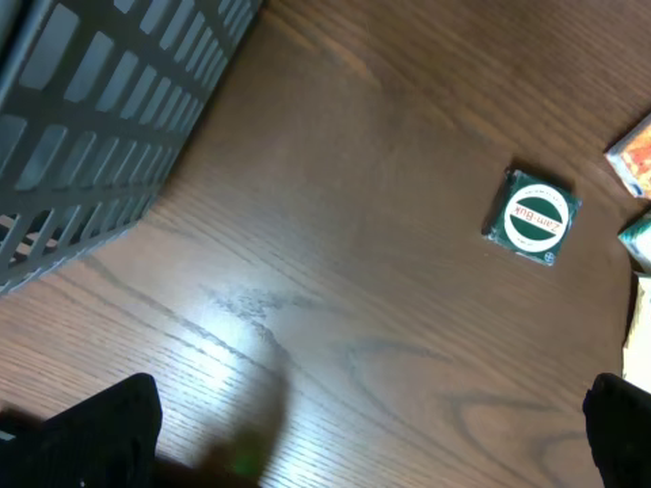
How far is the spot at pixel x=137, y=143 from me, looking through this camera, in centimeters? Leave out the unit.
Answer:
26.0
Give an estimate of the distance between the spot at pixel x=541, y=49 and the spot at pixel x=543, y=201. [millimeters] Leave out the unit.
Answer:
131
